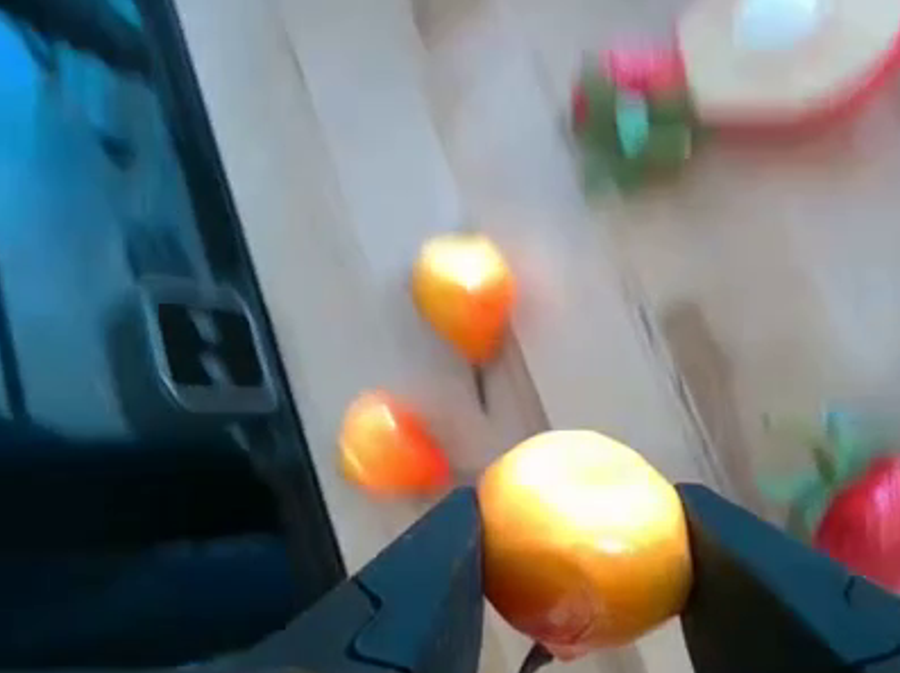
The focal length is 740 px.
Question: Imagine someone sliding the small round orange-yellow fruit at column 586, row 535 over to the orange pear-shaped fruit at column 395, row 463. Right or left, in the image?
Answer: left

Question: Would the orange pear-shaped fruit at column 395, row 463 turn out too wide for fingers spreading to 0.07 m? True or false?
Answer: false

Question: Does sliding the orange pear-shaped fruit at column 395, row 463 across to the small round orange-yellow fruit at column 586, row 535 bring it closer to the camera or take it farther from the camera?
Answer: closer

